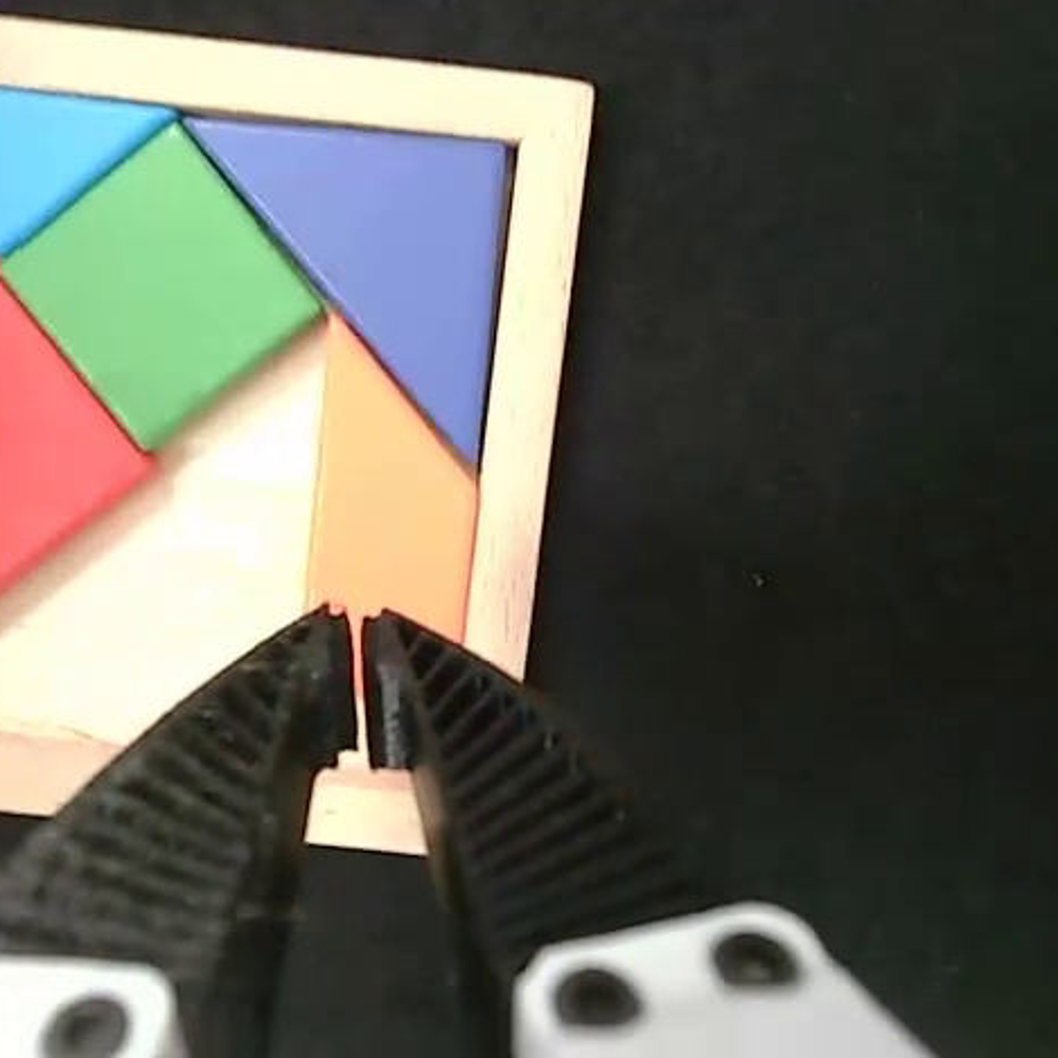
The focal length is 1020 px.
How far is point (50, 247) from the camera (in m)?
0.158
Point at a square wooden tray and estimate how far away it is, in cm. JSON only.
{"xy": [549, 359], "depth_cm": 15.9}
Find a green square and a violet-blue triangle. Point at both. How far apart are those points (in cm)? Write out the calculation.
Green square: at (163, 280), depth ≈ 15.8 cm
Violet-blue triangle: at (389, 226), depth ≈ 15.7 cm
Gap in the image plane ≈ 3.6 cm
Depth gap = 15.8 − 15.7 = 0.1 cm
Distance = √(gap in the image plane² + depth gap²) = √(3.6² + 0.1²) = 3.6 cm
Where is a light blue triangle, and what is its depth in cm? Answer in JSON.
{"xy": [14, 145], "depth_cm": 15.8}
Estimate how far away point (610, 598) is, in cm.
16.7
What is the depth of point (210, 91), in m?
0.157
